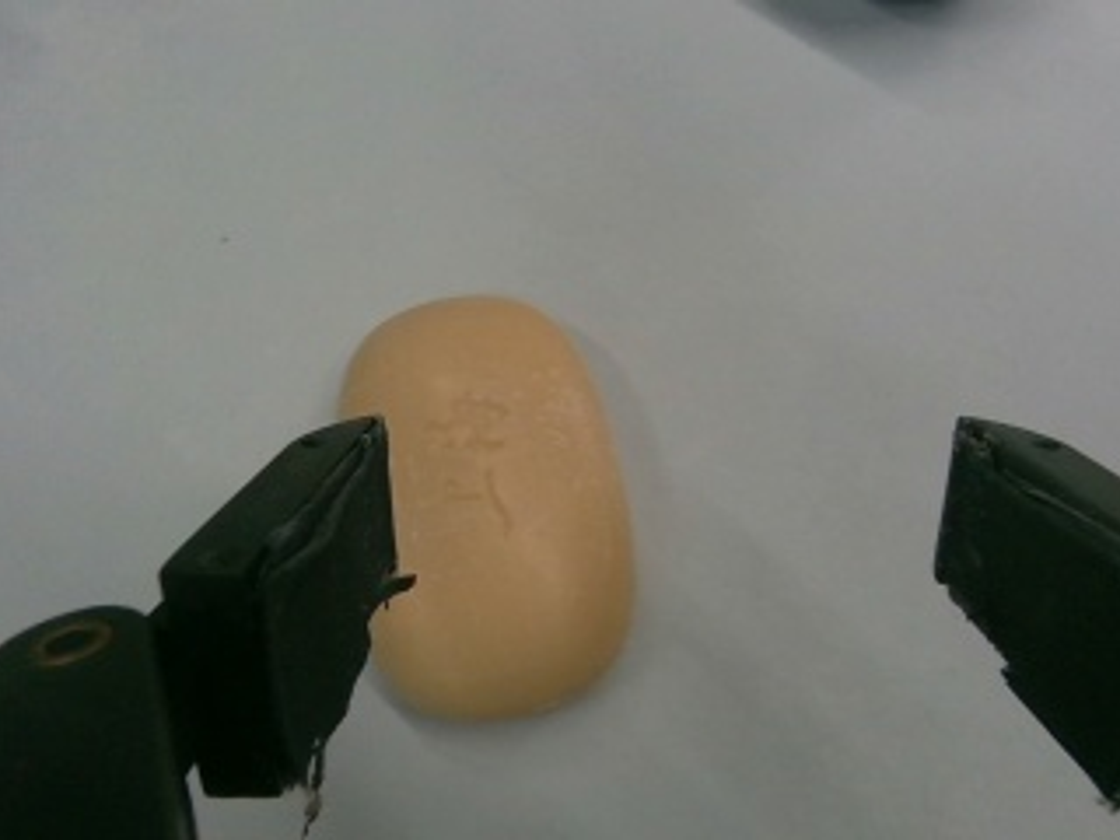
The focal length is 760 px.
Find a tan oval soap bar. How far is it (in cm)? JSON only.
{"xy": [502, 638], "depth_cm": 14.0}
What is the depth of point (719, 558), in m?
0.172
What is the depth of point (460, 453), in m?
0.151
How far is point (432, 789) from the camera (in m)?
0.151
